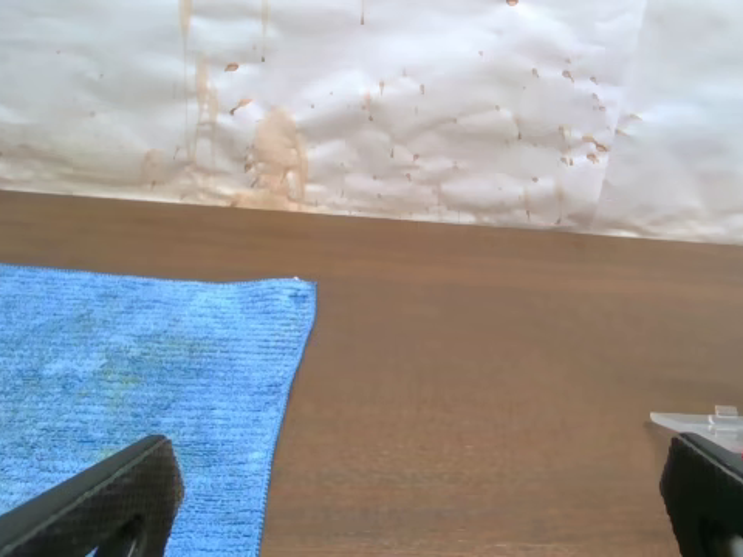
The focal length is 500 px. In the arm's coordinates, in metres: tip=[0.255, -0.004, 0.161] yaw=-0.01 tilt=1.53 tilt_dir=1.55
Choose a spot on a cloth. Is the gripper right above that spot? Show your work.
Cloth: pixel (84, 361)
Where the gripper would land: below the picture
Offset right in the picture: about -0.222 m
Offset up in the picture: about 0.196 m
Picture right, in the arm's axes = (cos(yaw), sin(yaw)) = (cos(-0.01), sin(-0.01)) = (1.000, -0.010)
Picture up, in the arm's axes = (-sin(yaw), cos(yaw)) = (0.010, 1.000)
Move = offset right * picture right + offset up * picture up = -0.222 * (1.000, -0.010) + 0.196 * (0.010, 1.000) = (-0.220, 0.198) m
Goal = tip + move = (0.255, -0.004) + (-0.220, 0.198) = (0.035, 0.194) m
Distance to move = sqrt((-0.220)^2 + 0.198^2) = 0.296 m
Lined up (within 0.02 m)? 0.296 >= 0.02, so no
